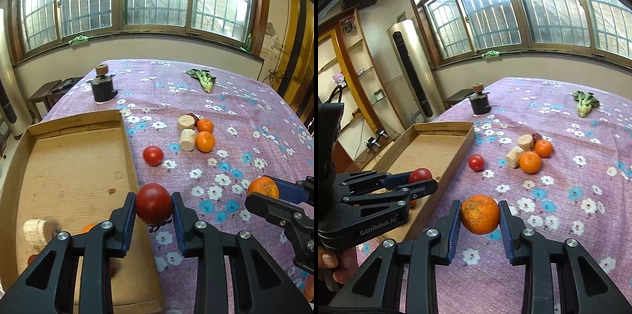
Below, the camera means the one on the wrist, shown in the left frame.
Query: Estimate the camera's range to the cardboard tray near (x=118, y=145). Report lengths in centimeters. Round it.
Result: 25
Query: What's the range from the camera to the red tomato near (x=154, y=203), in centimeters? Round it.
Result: 10
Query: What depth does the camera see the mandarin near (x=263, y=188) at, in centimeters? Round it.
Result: 10
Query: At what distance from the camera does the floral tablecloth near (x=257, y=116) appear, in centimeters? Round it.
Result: 36
